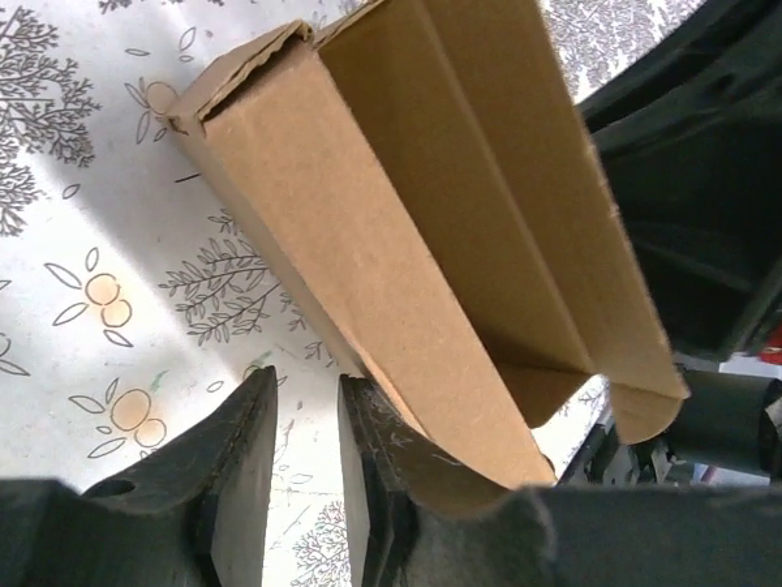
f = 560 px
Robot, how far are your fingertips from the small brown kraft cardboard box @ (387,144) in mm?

about 68 millimetres

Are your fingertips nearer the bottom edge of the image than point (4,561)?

no

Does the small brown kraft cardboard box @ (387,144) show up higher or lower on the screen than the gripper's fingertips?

higher

